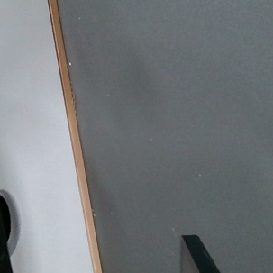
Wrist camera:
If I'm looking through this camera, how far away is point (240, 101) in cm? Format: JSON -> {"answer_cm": 25.0}
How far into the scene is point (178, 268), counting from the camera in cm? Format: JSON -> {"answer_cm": 28.9}
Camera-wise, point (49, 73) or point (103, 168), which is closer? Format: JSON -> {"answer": "point (49, 73)"}
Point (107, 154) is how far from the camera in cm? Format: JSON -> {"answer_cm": 28.4}
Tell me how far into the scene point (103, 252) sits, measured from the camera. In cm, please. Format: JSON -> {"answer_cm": 30.4}
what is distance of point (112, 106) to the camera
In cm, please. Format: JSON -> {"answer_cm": 27.5}
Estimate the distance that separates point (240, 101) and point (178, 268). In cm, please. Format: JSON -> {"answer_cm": 14.3}
